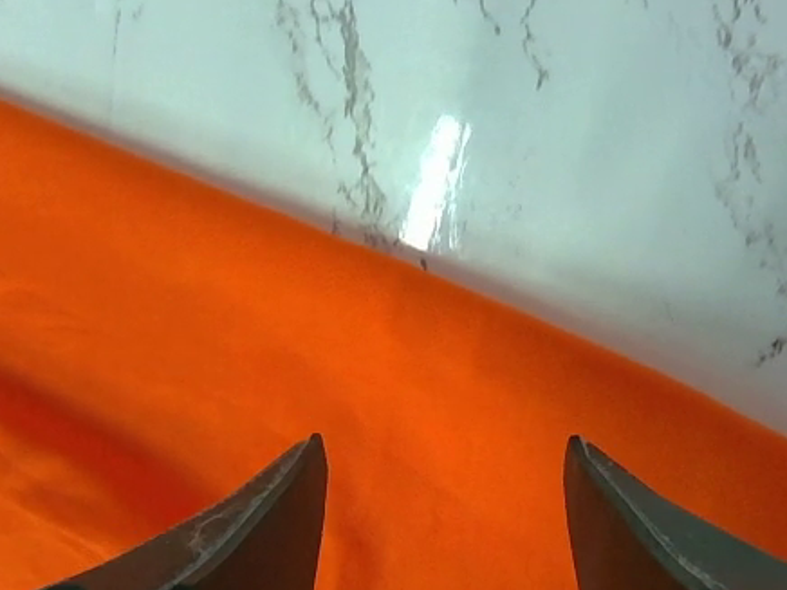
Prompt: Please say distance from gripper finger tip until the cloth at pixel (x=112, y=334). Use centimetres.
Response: Something like 14.9cm.

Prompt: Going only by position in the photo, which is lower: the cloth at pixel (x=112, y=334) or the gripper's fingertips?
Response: In the photo, the gripper's fingertips appear lower than the cloth at pixel (x=112, y=334).

